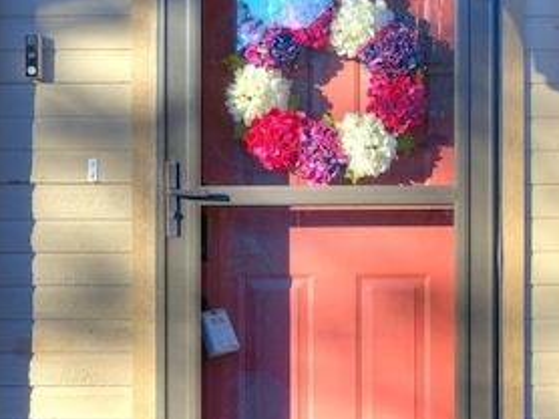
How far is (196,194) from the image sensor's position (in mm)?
2714

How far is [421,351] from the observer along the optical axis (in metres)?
2.78

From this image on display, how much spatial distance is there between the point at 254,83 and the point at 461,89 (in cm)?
61

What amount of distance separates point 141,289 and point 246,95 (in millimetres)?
639

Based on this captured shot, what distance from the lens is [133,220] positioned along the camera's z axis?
2736mm

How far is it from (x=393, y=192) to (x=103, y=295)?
35.4 inches

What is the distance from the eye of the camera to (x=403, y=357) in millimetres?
2785

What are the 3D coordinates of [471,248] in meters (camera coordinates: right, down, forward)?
(0.56, 0.11, 2.66)

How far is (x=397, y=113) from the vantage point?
2689 mm

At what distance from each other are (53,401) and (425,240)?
1.19m

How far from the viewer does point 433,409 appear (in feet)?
9.12

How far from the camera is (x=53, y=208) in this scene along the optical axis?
2766 millimetres

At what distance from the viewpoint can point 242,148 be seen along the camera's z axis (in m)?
2.75

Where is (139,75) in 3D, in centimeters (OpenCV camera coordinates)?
(-41, -39, 271)

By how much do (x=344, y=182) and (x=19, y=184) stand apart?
3.13 feet

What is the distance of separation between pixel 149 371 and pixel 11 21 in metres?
1.10

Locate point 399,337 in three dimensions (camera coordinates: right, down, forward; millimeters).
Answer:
(362, 383, 2781)

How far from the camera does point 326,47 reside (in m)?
2.73
